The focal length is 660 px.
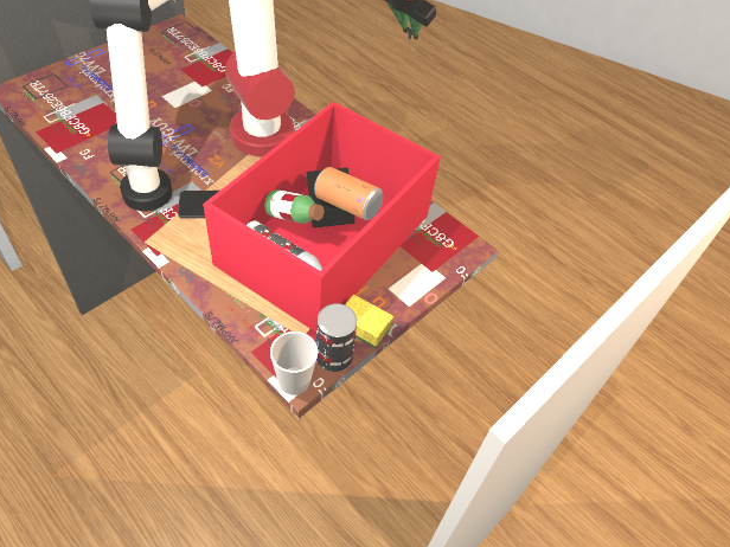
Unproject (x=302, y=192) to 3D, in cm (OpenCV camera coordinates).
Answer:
(-13.4, -17.5, 142.4)

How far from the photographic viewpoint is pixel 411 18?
1.42m

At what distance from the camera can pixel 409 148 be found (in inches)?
51.30

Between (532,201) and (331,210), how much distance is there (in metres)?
1.71

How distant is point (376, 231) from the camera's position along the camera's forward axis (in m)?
1.19

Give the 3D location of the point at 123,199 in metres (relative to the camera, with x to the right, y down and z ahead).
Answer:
(-0.495, -0.152, 1.357)

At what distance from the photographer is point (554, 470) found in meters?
2.07

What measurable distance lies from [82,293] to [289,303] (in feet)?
4.26

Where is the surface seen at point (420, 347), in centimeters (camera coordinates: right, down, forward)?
(19.3, 25.9, 231.0)

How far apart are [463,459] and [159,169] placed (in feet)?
4.22

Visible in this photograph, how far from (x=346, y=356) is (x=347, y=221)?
1.050 feet

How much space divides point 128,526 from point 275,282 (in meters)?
1.10

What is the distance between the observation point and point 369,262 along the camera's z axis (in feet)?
4.07

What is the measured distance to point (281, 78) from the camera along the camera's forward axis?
1358 mm

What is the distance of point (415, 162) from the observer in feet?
4.33

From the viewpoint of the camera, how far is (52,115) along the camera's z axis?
4.980 ft

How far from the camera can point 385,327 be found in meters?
1.19

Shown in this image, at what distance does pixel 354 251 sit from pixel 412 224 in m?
0.25
